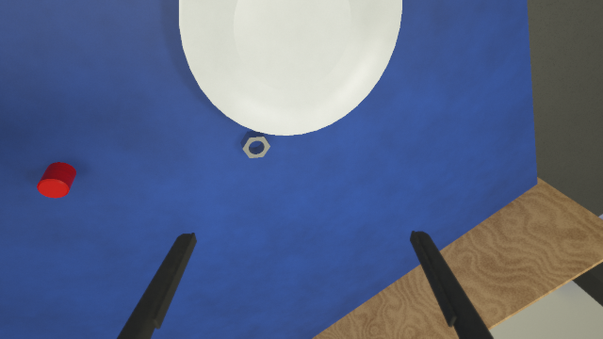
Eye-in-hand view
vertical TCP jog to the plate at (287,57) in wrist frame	Up by 3.1 centimetres
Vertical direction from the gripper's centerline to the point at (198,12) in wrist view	Up
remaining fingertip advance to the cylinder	11.9 centimetres
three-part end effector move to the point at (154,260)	Left by 19.1 centimetres; down by 21.4 centimetres; forward by 17.4 centimetres
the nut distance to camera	31.1 centimetres
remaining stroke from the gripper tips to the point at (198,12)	15.7 centimetres
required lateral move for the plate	Left
